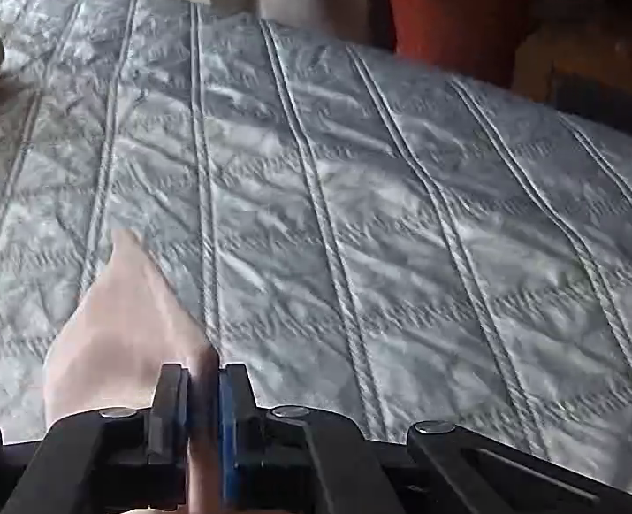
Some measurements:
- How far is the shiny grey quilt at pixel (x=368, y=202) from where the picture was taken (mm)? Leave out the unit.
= 297
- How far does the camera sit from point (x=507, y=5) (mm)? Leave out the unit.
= 826
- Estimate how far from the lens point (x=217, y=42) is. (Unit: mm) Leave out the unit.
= 435
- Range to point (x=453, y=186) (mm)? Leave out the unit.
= 305
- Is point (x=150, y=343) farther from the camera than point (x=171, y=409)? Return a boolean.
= True
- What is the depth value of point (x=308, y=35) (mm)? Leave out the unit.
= 440
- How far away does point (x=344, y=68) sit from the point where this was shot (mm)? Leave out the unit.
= 399
